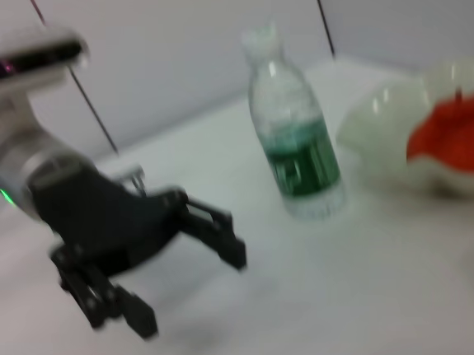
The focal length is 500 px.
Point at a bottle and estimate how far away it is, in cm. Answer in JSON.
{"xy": [286, 113], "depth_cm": 40.0}
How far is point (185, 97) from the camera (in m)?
0.817
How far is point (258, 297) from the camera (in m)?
0.380
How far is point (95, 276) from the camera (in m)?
0.276
